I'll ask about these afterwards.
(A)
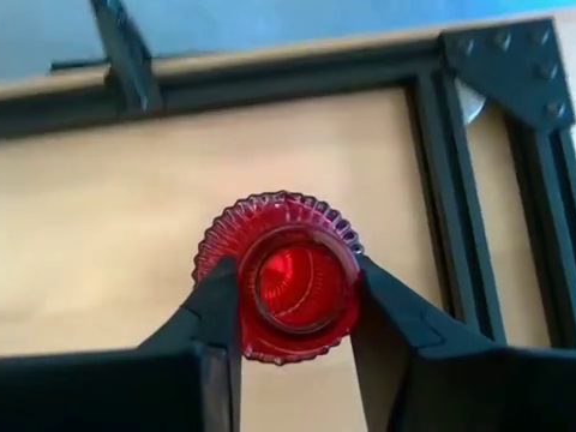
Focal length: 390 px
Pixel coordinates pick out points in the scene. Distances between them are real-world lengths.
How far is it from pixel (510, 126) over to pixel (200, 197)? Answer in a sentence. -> Between pixel (510, 126) and pixel (200, 197), the distance is 6.8 inches.
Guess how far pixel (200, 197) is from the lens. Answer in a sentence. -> The camera is separated from pixel (200, 197) by 8.5 inches.
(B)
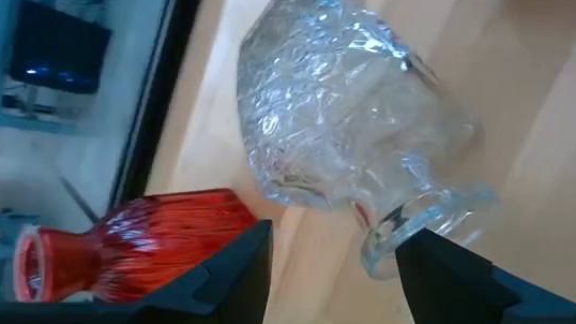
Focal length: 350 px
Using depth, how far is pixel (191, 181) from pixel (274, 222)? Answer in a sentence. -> The Euclidean distance from pixel (191, 181) to pixel (274, 222) measures 3.5 inches.
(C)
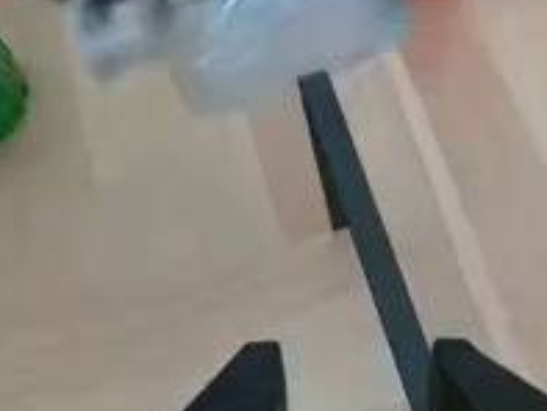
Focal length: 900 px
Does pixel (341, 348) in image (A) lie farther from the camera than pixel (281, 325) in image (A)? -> Yep.
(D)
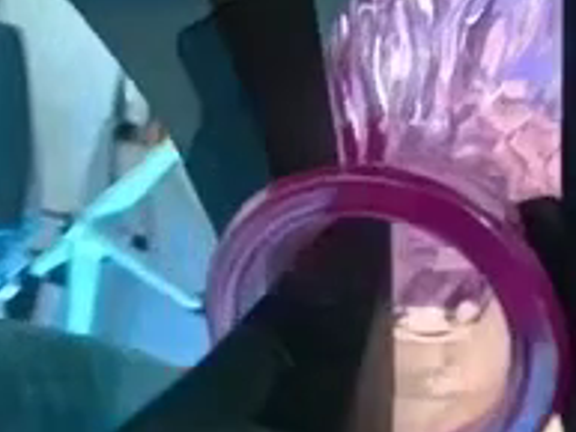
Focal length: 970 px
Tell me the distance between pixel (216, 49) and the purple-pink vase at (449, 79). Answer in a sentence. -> A straight line from pixel (216, 49) to the purple-pink vase at (449, 79) would be 1.1 inches long.
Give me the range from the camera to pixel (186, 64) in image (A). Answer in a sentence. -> Along the camera's viewing axis, pixel (186, 64) in image (A) is 7.9 inches out.
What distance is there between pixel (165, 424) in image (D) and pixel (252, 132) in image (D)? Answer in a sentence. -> Pixel (165, 424) in image (D) and pixel (252, 132) in image (D) are 2.1 inches apart.
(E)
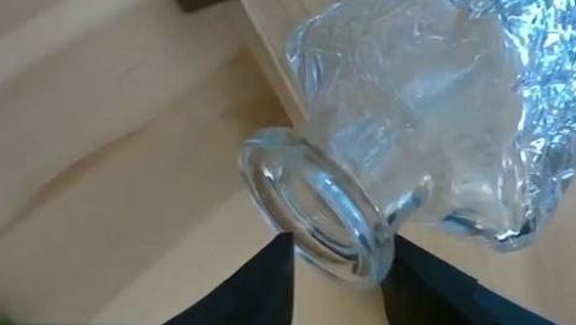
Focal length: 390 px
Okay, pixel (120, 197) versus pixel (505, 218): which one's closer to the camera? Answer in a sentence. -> For pixel (120, 197) versus pixel (505, 218), closer to the camera is pixel (505, 218).
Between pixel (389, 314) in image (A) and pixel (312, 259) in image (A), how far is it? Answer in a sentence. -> Measured in 3D, the distance from pixel (312, 259) in image (A) to pixel (389, 314) in image (A) is 0.9 inches.
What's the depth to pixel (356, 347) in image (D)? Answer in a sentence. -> From where the picture was taken, pixel (356, 347) in image (D) is about 2.9 inches away.
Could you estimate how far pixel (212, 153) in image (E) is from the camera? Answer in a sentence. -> The camera's distance to pixel (212, 153) in image (E) comes out to 6.6 inches.
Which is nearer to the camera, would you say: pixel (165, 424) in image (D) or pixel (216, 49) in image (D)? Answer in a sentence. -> Depth-wise, of pixel (165, 424) in image (D) and pixel (216, 49) in image (D), the nearer is pixel (165, 424) in image (D).
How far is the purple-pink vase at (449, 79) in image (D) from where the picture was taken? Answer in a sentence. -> The purple-pink vase at (449, 79) in image (D) lies at roughly 4.6 inches from the camera.
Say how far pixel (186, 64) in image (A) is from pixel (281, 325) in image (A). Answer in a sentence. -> The distance separating pixel (186, 64) in image (A) and pixel (281, 325) in image (A) is roughly 6.3 inches.
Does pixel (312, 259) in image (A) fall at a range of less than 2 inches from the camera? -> Nope.
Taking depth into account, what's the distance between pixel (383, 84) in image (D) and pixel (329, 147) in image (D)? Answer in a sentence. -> The estimated distance from pixel (329, 147) in image (D) to pixel (383, 84) in image (D) is 0.4 inches.
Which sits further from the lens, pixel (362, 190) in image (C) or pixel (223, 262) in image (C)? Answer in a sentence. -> As for pixel (223, 262) in image (C) and pixel (362, 190) in image (C), the farther away is pixel (223, 262) in image (C).
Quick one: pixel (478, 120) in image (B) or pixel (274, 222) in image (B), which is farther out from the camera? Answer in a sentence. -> In terms of distance to the camera, between pixel (274, 222) in image (B) and pixel (478, 120) in image (B) the larger belongs to pixel (274, 222) in image (B).
